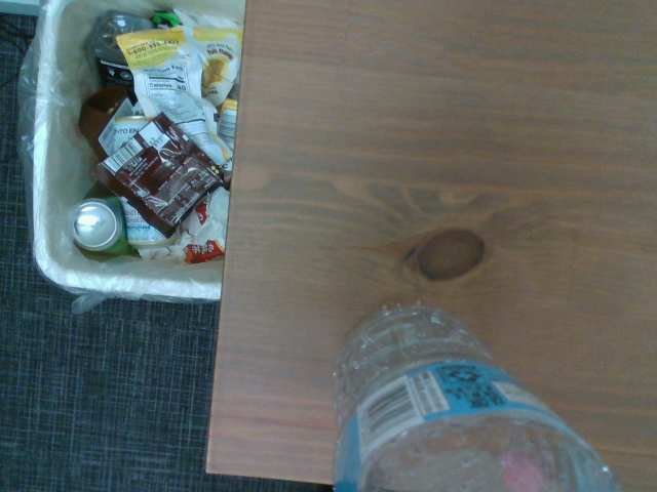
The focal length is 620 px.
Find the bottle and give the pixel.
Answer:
(462, 419)

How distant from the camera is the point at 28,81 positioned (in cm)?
60.5

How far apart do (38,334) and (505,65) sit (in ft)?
3.090

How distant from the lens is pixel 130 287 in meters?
0.618

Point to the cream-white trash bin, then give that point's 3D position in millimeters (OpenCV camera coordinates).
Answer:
(47, 206), at (-276, -34, 616)

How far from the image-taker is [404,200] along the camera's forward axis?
10.33 inches

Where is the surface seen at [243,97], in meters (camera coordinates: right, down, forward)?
(-0.036, -0.059, 0.258)

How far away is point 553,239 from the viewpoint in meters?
0.264

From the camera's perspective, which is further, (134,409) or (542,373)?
(134,409)

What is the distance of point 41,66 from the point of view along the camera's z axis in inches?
23.59

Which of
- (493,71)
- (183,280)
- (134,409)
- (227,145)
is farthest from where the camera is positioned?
(134,409)

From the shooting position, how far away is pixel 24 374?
1.003 meters

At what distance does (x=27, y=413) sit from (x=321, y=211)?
0.932 metres

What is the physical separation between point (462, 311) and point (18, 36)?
939mm

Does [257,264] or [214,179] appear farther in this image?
[214,179]

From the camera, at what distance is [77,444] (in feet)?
3.307

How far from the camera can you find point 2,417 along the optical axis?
3.307ft

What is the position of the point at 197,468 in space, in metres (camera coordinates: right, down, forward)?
(-0.212, 0.367, 1.007)

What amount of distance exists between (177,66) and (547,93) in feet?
1.431
